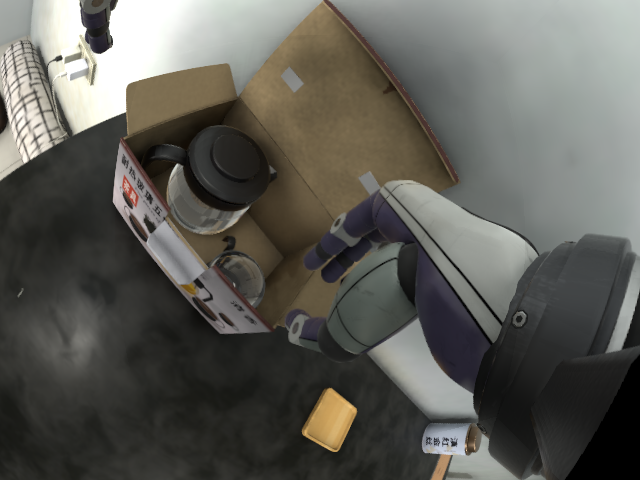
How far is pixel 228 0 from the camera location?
196 mm

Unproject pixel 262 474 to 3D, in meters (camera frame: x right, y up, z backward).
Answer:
(-0.076, -0.310, -0.241)

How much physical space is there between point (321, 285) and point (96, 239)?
25.3 cm

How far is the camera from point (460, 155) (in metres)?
0.208

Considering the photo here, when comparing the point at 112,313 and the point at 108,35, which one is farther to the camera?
the point at 112,313

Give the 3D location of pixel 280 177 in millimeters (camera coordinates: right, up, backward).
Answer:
(-47, 75, -303)

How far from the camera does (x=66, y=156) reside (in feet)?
0.645

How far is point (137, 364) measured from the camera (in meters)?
0.206

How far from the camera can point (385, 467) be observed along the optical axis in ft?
1.256

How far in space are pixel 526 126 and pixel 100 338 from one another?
17.74 inches

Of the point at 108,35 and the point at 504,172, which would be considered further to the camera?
the point at 504,172

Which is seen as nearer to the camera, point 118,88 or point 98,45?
point 98,45

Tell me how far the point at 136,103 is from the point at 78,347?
9.37 inches

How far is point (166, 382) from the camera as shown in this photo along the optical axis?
8.67 inches

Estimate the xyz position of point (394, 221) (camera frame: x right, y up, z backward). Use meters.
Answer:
(0.029, 0.007, -0.100)

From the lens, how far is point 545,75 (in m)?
0.126

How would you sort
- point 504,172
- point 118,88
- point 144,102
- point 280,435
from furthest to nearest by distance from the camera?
1. point 118,88
2. point 280,435
3. point 504,172
4. point 144,102

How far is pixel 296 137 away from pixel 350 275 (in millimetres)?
210

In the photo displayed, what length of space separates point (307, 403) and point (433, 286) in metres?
0.355

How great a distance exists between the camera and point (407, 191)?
0.104 metres

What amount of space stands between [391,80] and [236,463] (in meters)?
0.435

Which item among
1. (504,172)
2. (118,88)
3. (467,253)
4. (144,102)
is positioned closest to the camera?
(467,253)

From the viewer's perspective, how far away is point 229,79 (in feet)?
0.779
